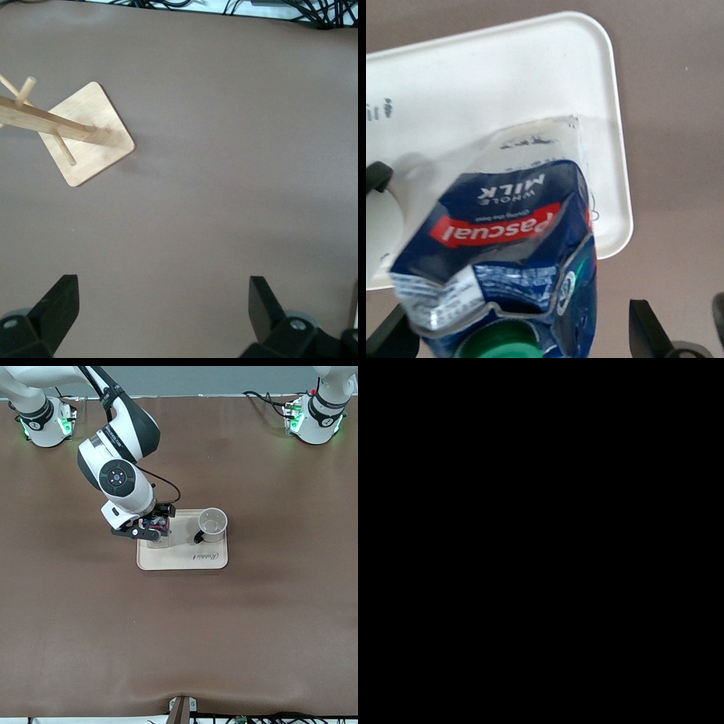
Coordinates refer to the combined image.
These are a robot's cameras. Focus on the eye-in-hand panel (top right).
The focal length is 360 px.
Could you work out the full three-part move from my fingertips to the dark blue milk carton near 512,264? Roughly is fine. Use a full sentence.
Measured from the fingertips in the gripper frame, the dark blue milk carton near 512,264 lies 0 mm left, 39 mm up and 50 mm back.
